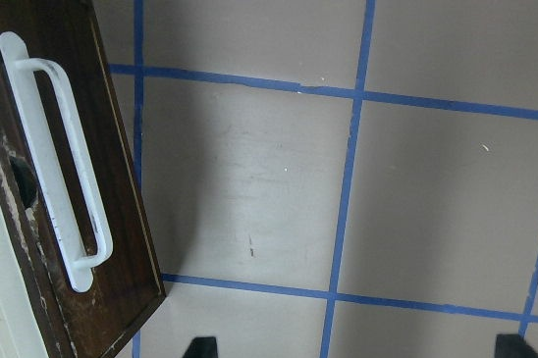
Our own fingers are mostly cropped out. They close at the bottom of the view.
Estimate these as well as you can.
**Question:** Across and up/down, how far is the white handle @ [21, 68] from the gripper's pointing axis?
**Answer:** 23.6 cm to the left and 12.1 cm up.

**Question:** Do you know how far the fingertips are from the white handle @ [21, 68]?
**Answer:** 33.0 cm.

